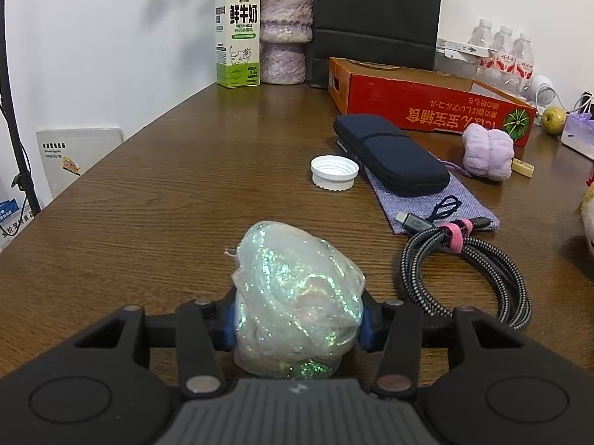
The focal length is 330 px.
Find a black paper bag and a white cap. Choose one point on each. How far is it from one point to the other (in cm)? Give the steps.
Black paper bag: at (378, 5), depth ≈ 55.1 cm
White cap: at (331, 172), depth ≈ 27.1 cm
Offset in the image plane ≈ 40.1 cm
Depth offset = 55.1 − 27.1 = 28.0 cm
Distance = √(offset in the image plane² + depth offset²) = √(40.1² + 28.0²) = 48.9 cm
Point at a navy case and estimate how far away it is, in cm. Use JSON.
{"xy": [375, 143], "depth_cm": 29.4}
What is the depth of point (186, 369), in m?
0.064
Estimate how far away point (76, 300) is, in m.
0.152
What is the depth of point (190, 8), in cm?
67.2
